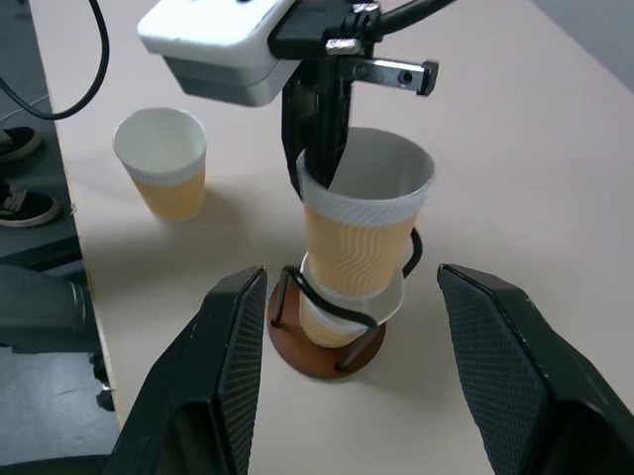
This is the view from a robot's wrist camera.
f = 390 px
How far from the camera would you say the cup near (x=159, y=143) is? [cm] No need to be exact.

36 cm or so.

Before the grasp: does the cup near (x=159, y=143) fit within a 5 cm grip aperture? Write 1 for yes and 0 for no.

0

